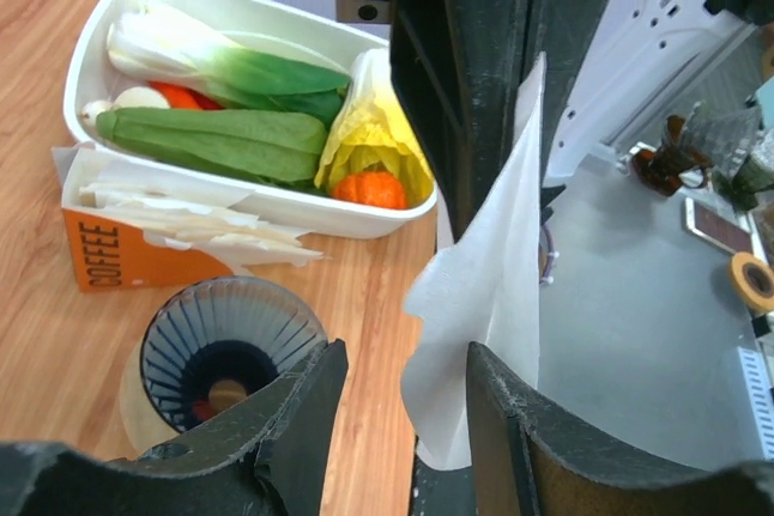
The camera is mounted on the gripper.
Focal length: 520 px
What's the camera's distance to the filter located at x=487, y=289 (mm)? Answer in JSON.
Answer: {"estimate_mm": 130}
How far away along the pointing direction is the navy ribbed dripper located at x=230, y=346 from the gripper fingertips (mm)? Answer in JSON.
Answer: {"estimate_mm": 95}
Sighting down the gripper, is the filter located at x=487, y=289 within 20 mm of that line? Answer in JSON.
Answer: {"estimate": false}
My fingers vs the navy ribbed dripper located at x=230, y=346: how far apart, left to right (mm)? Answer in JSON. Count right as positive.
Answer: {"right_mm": -107}
